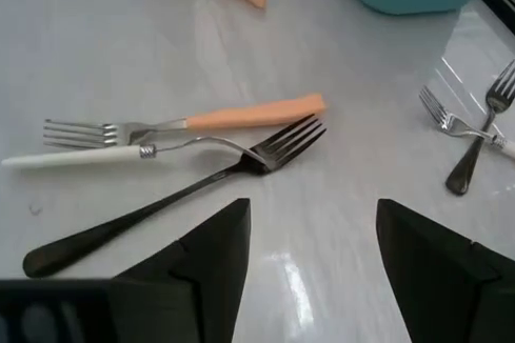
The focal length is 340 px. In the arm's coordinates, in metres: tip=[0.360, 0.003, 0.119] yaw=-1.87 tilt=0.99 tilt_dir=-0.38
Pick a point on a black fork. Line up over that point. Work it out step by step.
Black fork: pixel (165, 202)
Going straight down, the gripper lands at: (277, 301)
Offset right in the picture ~ -0.076 m
Offset up in the picture ~ 0.056 m
Picture right, in the arm's axes = (cos(yaw), sin(yaw)) = (cos(-1.87), sin(-1.87)) = (-0.295, -0.956)
Picture up, in the arm's axes = (-sin(yaw), cos(yaw)) = (0.956, -0.295)
Move = offset right * picture right + offset up * picture up = -0.076 * (-0.295, -0.956) + 0.056 * (0.956, -0.295) = (0.076, 0.056) m
New position = tip + move = (0.360, 0.003) + (0.076, 0.056) = (0.436, 0.059) m
Distance to move = sqrt(0.076**2 + 0.056**2) = 0.094 m
Lined up already (within 0.02 m)? 0.094 >= 0.02, so no
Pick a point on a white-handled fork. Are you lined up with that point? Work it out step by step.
White-handled fork: pixel (67, 158)
Going straight down, the gripper lands at: (277, 301)
Offset right in the picture ~ -0.140 m
Offset up in the picture ~ 0.078 m
Picture right, in the arm's axes = (cos(yaw), sin(yaw)) = (cos(-1.87), sin(-1.87)) = (-0.295, -0.956)
Picture up, in the arm's axes = (-sin(yaw), cos(yaw)) = (0.956, -0.295)
Move = offset right * picture right + offset up * picture up = -0.140 * (-0.295, -0.956) + 0.078 * (0.956, -0.295) = (0.116, 0.111) m
New position = tip + move = (0.360, 0.003) + (0.116, 0.111) = (0.476, 0.114) m
Distance to move = sqrt(0.116**2 + 0.111**2) = 0.161 m
Lined up (within 0.02 m)? 0.161 >= 0.02, so no
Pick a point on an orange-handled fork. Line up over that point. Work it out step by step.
Orange-handled fork: pixel (248, 114)
Going straight down, the gripper lands at: (277, 301)
Offset right in the picture ~ -0.027 m
Offset up in the picture ~ 0.128 m
Picture right, in the arm's axes = (cos(yaw), sin(yaw)) = (cos(-1.87), sin(-1.87)) = (-0.295, -0.956)
Picture up, in the arm's axes = (-sin(yaw), cos(yaw)) = (0.956, -0.295)
Move = offset right * picture right + offset up * picture up = -0.027 * (-0.295, -0.956) + 0.128 * (0.956, -0.295) = (0.130, -0.012) m
New position = tip + move = (0.360, 0.003) + (0.130, -0.012) = (0.490, -0.009) m
Distance to move = sqrt(0.130**2 + (-0.012)**2) = 0.131 m
Lined up already (within 0.02 m)? 0.131 >= 0.02, so no
